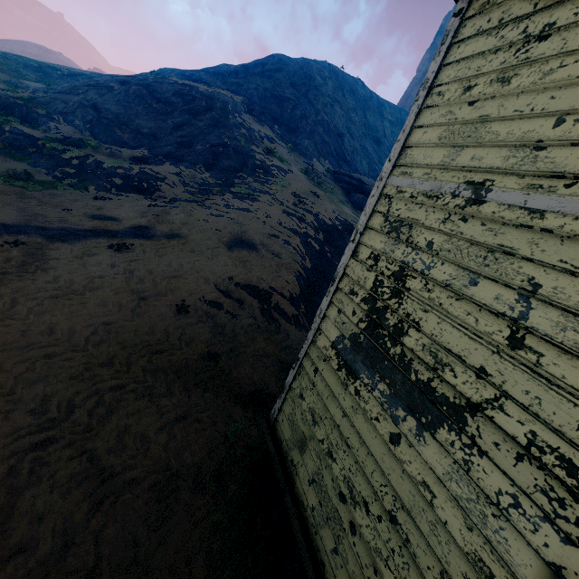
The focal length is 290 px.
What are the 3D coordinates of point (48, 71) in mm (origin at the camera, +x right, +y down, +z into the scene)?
(-30606, -27735, 36750)

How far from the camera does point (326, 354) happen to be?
151 inches

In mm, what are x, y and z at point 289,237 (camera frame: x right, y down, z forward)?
(-23, -2676, 14891)

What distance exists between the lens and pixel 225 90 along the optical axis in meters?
35.3

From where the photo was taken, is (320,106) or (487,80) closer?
(487,80)

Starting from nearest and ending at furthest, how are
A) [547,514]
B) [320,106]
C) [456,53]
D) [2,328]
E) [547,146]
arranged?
[547,514]
[547,146]
[456,53]
[2,328]
[320,106]

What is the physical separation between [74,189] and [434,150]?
18.4m

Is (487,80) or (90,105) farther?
(90,105)

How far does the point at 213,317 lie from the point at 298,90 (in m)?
38.3

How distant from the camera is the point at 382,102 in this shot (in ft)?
174

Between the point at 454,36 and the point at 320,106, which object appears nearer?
the point at 454,36

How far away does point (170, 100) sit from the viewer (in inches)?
1008

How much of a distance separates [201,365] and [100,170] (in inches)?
648

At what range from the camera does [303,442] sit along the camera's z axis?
152 inches

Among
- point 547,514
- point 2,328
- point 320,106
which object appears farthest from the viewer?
point 320,106

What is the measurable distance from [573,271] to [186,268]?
31.7ft

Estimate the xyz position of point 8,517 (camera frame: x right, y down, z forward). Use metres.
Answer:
(-3.21, 2.61, 3.31)

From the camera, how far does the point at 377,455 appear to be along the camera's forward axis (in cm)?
276

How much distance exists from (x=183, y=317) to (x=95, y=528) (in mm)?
5140

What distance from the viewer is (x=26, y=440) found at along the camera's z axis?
4102mm

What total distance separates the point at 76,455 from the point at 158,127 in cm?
2790

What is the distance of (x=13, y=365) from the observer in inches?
200

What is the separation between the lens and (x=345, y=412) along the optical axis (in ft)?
10.8
